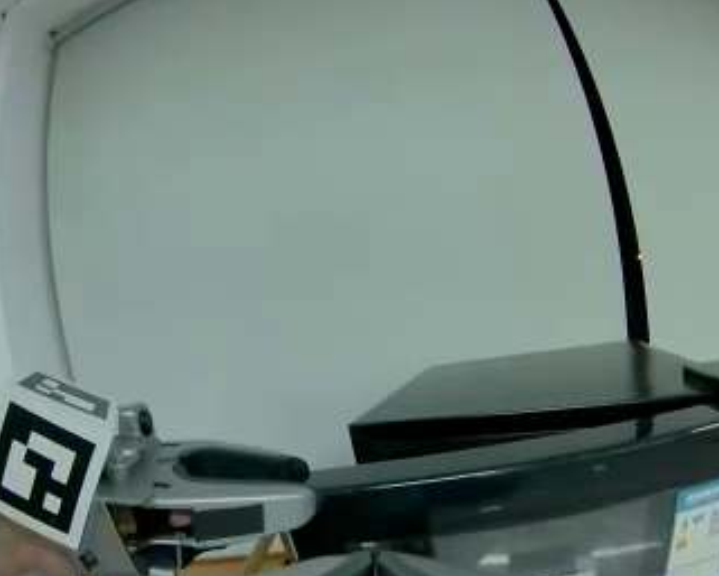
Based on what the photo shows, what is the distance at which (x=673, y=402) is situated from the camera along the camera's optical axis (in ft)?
0.664

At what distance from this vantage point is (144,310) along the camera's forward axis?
3.013 feet

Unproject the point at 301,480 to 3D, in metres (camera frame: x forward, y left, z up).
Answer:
(0.209, 0.043, -0.133)

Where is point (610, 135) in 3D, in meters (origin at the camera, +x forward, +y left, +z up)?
(0.904, -0.739, 0.512)

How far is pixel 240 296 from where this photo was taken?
0.908 meters

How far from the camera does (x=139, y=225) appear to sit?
3.100ft

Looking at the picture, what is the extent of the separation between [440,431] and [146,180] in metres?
1.082

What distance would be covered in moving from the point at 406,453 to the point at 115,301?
40.01 inches

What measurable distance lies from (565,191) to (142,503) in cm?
111.6

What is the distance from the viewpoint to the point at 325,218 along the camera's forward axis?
3.016ft

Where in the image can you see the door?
[619,512]

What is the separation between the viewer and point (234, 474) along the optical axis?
21.5cm

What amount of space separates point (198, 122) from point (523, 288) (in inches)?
40.81

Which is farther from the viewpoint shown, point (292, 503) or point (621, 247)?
point (621, 247)

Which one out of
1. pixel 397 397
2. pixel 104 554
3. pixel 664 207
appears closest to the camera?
pixel 104 554

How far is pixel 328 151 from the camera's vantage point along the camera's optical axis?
3.075 feet

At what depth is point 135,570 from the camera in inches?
4.76

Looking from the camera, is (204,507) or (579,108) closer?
(204,507)
